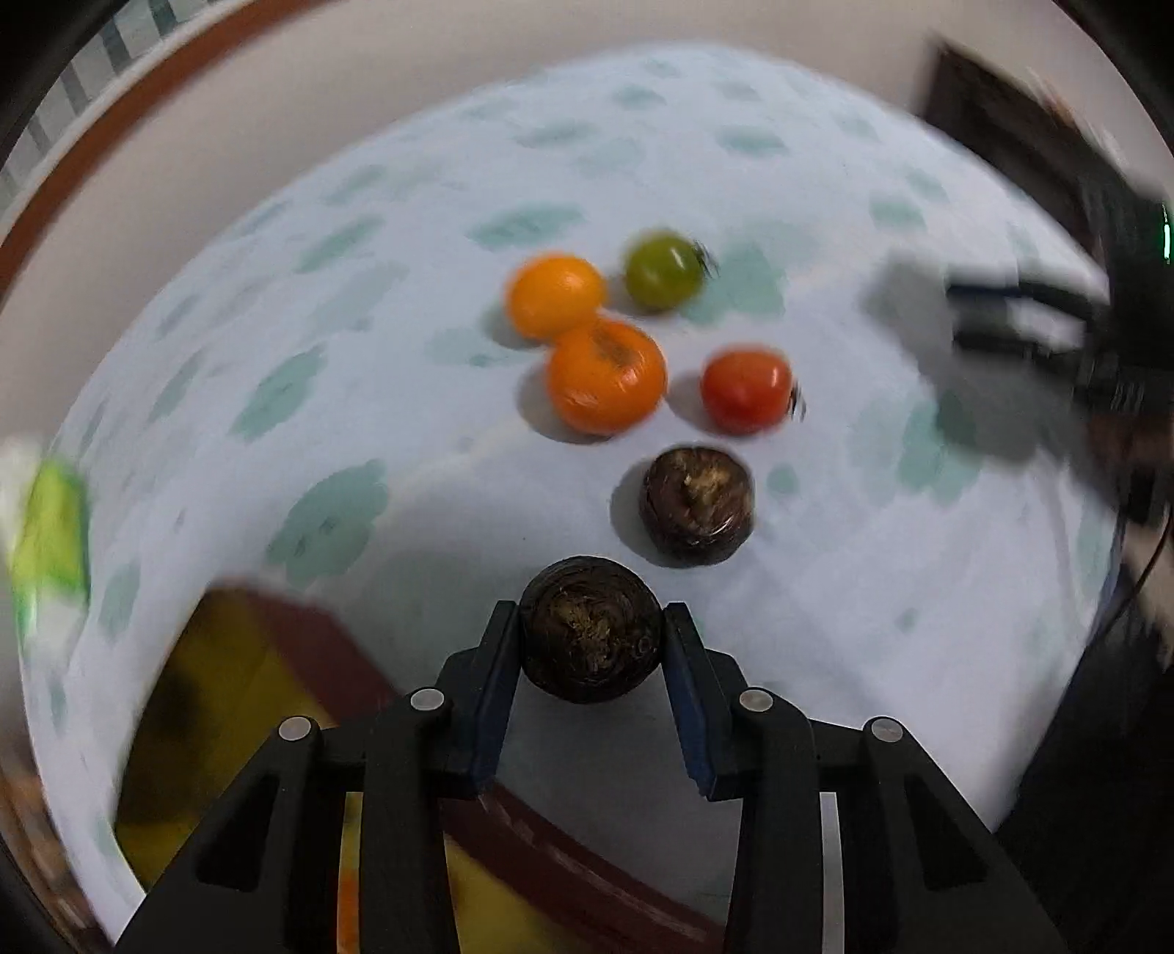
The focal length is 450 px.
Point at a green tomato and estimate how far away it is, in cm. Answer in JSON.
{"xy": [662, 267], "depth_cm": 16.1}
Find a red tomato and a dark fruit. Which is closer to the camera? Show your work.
Red tomato: pixel (748, 390), depth ≈ 14.0 cm
Dark fruit: pixel (591, 638), depth ≈ 10.2 cm
Compare the depths: 10.2 < 14.0
Closer to the camera: dark fruit
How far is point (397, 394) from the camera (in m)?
0.183
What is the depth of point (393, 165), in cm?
28.4
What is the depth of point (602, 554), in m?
0.150
